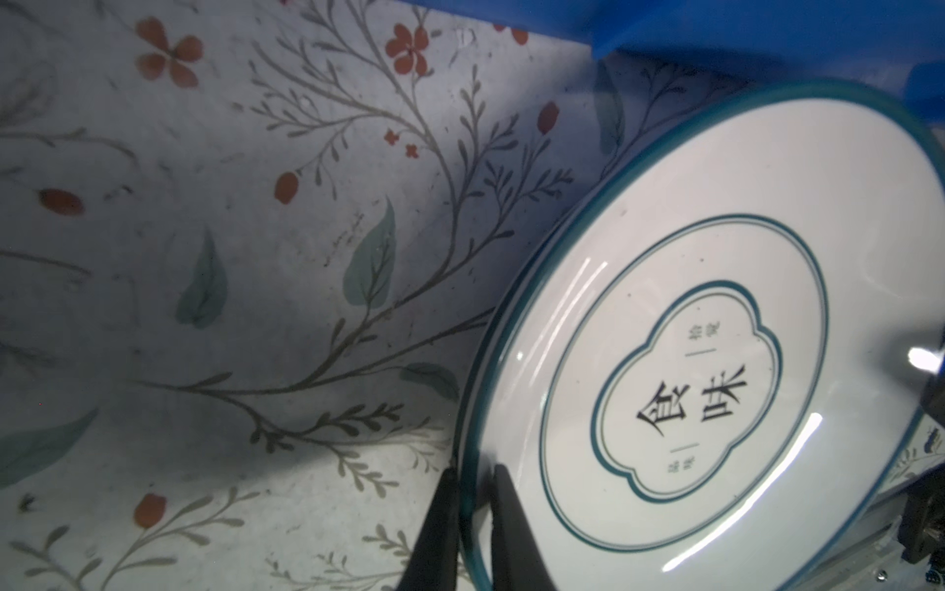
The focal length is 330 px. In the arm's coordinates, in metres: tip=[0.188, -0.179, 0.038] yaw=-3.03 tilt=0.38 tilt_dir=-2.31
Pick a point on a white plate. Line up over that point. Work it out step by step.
White plate: pixel (687, 403)
Spot straight below the gripper: (445, 424)
Error right in the image: about 0.089 m
Error up in the image: about 0.004 m
Image right, in the arm's axes = (cos(yaw), sin(yaw)) = (cos(-3.03), sin(-3.03)) = (-0.994, -0.111)
Image up, in the arm's axes = (-sin(yaw), cos(yaw)) = (0.111, -0.994)
Move = error right * image right + error up * image up = 0.089 * (-0.994, -0.111) + 0.004 * (0.111, -0.994) = (-0.088, -0.014) m
Goal = tip + move = (0.188, -0.179) + (-0.088, -0.014) = (0.100, -0.193) m
Distance to move = sqrt((-0.088)^2 + (-0.014)^2) = 0.089 m
Lined up before the move (within 0.02 m)? 0.089 >= 0.02, so no
